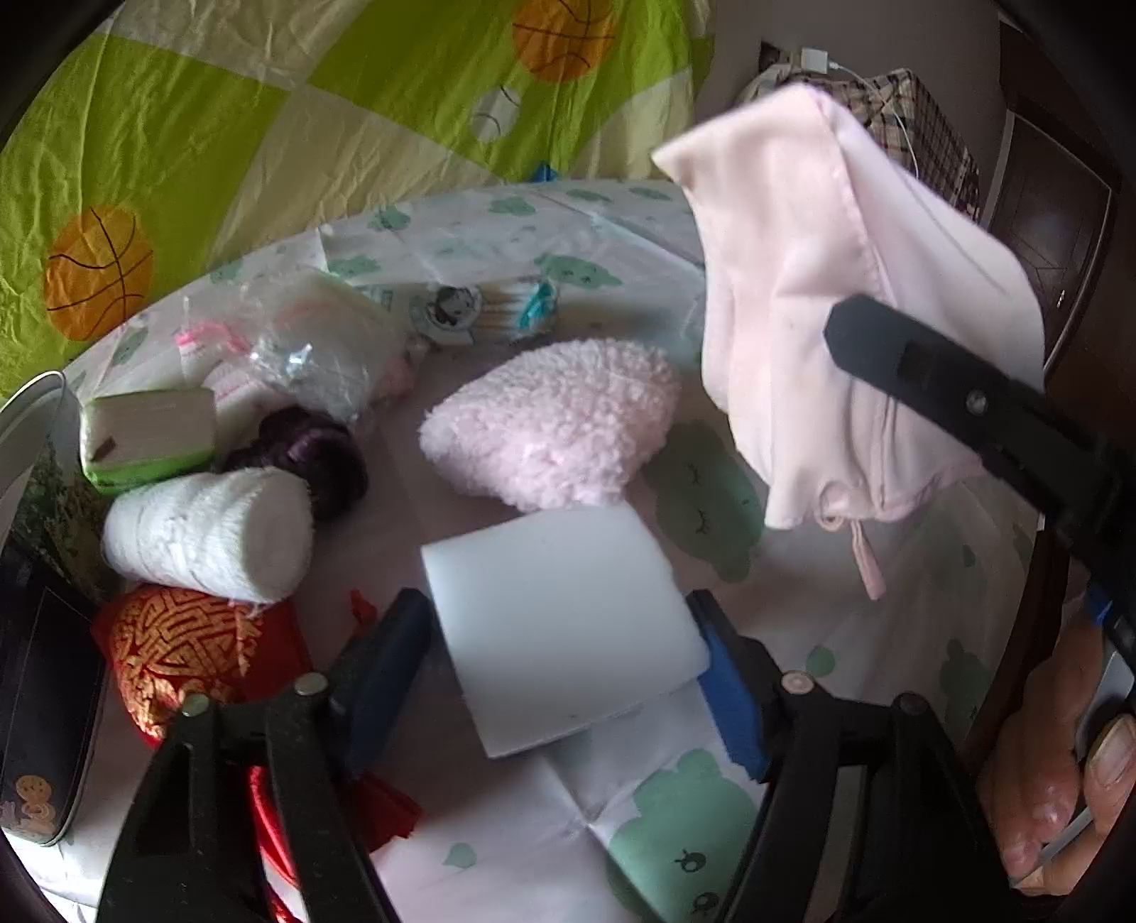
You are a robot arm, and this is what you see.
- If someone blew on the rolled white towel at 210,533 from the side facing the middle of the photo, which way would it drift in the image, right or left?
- Left.
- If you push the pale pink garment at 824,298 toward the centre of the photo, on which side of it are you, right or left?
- Right.
